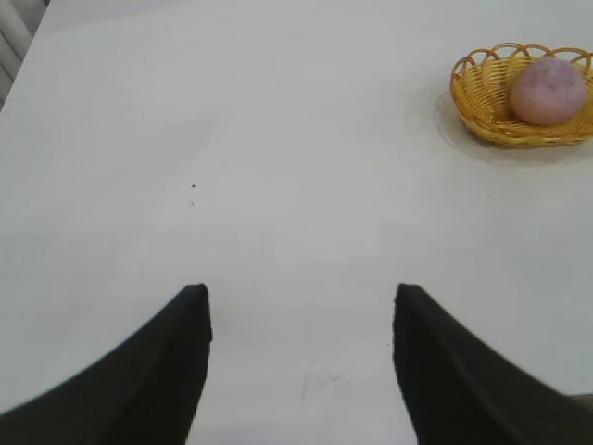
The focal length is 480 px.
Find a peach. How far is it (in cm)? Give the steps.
Position in the image: (548, 90)
Edges: (548, 57), (548, 125)
Apparent size = 125 - 57 = 68 px
Real size ≈ 5.9 cm
Depth = focal length * real size / apparent size = 480 * 5.9 / 68 = 41.6 cm
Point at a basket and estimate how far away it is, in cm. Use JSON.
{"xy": [477, 102], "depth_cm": 44.1}
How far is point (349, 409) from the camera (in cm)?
29.3
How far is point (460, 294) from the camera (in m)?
0.34
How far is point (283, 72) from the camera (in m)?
0.49
